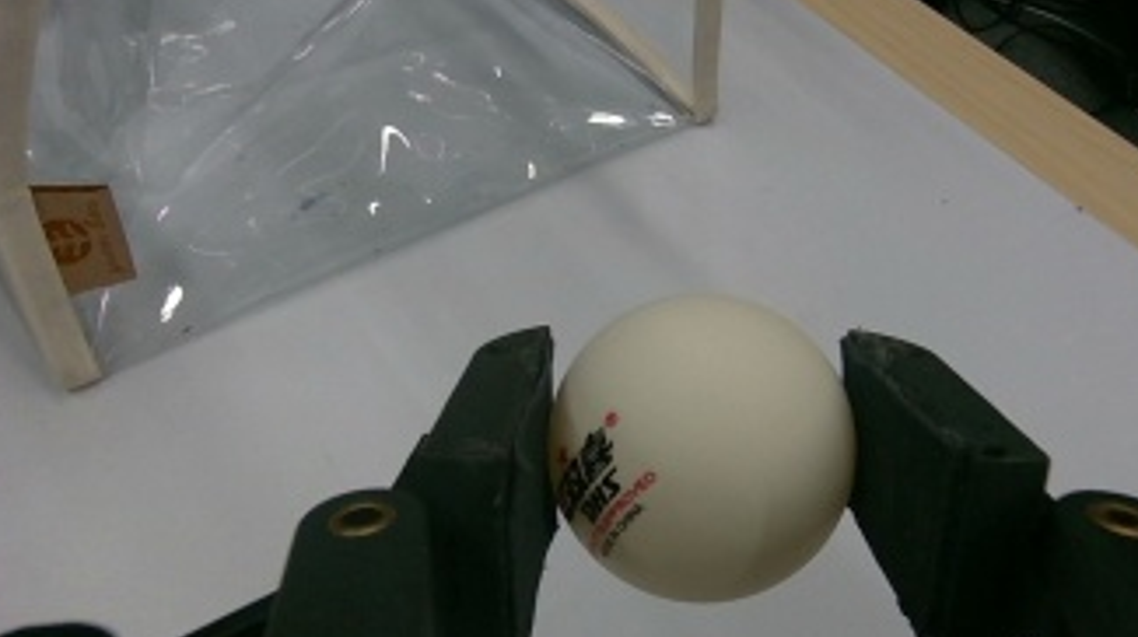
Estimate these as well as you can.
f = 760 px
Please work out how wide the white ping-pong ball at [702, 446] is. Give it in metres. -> Around 0.034 metres across.
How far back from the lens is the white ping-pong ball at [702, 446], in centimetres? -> It's about 7.3 centimetres away.
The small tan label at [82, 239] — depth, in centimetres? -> 20.8 centimetres from the camera.
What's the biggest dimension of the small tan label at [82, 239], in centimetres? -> 3.0 centimetres.
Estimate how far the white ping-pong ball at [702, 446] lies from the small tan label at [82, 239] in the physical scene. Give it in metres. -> Straight line: 0.212 metres.
